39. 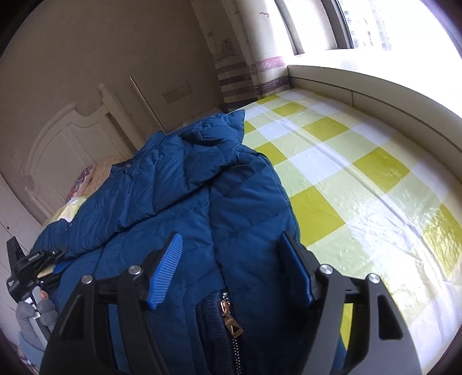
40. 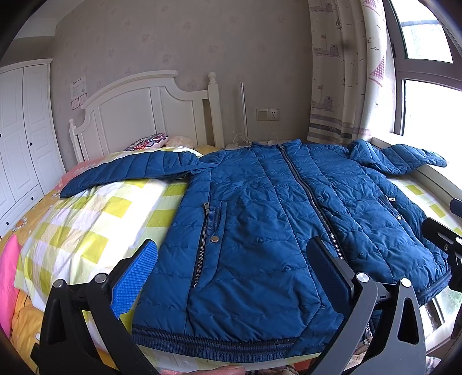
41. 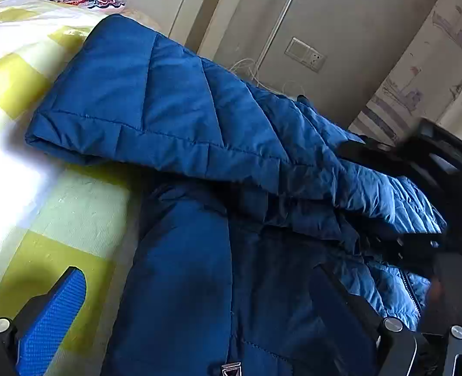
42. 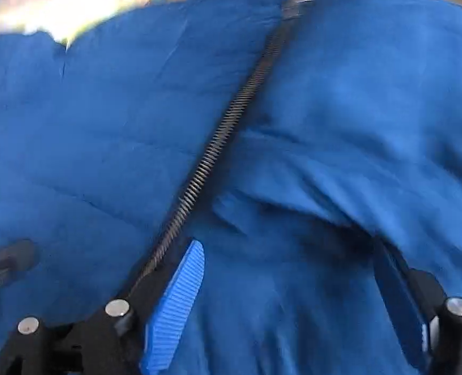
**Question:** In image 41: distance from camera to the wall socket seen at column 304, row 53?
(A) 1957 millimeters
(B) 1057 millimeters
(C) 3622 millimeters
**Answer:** B

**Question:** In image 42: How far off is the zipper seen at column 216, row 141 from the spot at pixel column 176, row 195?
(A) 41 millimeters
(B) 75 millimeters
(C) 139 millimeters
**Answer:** A

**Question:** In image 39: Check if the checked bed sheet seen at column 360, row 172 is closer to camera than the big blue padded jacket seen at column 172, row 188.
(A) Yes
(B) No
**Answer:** A

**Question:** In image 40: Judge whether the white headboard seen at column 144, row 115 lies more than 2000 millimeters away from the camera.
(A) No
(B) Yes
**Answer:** A

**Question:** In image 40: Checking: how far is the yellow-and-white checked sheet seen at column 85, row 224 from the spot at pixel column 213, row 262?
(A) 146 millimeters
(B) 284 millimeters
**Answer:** B

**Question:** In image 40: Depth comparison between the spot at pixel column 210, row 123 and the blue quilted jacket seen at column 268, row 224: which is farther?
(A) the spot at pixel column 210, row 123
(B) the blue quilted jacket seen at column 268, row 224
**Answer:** A

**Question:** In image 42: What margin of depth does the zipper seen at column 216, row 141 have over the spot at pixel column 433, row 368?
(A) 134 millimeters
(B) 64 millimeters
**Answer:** A

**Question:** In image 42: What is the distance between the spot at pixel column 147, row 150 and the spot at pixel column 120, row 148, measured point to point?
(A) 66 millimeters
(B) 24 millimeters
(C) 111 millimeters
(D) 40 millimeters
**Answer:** B

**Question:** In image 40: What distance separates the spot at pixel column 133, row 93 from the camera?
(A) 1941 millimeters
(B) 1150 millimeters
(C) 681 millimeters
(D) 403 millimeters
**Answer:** B

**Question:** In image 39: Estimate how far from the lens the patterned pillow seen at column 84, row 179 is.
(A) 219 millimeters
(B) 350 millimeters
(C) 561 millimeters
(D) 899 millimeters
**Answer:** D

